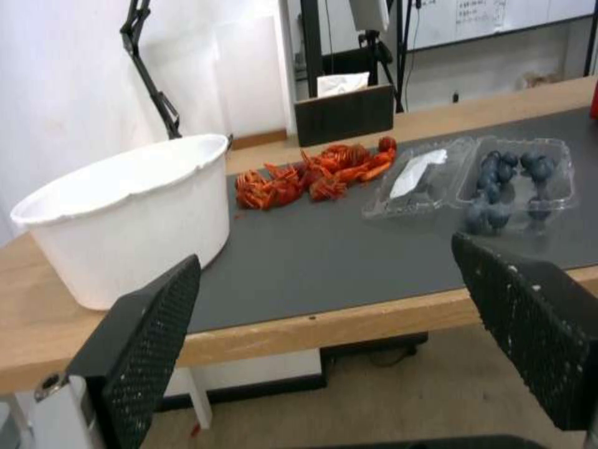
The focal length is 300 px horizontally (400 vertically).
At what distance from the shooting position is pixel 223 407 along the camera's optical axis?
3.787ft

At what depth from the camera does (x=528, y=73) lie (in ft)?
9.116

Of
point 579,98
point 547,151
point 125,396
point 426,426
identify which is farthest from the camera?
point 426,426

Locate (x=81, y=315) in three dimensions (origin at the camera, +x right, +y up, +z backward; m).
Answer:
(-0.226, -0.067, -0.312)

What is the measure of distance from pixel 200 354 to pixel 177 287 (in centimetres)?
18.2

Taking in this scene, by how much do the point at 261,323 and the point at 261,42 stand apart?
0.633m

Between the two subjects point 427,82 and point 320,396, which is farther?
point 427,82

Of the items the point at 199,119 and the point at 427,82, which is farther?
the point at 427,82

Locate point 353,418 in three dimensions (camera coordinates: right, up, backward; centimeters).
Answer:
(18.8, -49.2, -104.6)

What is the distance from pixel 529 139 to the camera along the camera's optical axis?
1.665 feet

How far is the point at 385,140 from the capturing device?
1.757 feet

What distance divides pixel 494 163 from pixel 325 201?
22.2cm

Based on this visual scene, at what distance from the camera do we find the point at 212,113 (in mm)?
837

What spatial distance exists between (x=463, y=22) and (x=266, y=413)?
2.626 metres

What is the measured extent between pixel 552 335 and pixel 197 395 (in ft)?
3.673

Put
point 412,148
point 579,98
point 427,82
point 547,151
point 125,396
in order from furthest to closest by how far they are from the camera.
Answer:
point 427,82 → point 579,98 → point 412,148 → point 547,151 → point 125,396

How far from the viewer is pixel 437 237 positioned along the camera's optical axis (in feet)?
1.033

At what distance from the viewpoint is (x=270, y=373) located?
1130 millimetres

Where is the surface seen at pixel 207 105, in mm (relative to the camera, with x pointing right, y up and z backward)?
(-250, 254, -831)

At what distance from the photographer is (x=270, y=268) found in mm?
321

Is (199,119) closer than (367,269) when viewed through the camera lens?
No

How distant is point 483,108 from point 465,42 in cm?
222.2

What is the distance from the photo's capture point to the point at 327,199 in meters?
0.440
